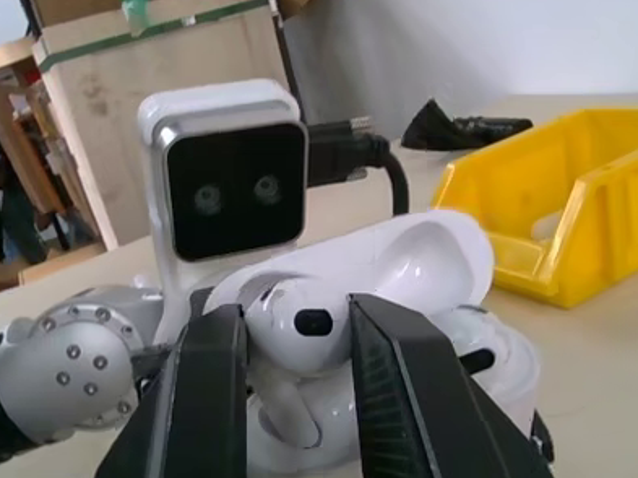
> how far away is point <114, 75> from the camera in this shot
Answer in inches. A rough figure will do.
45 inches
> In terms of distance from the camera, does point <379, 447> exceed point <518, 155>?
no
> Can you tell if point <481, 122> is more than 20 inches away from the camera?
yes
> how far away is point <310, 397> from the camera in this shot
Answer in inches. A rough figure will do.
4 inches
> Is it point <361, 256> or point <56, 20> that's closer to the camera?
point <361, 256>
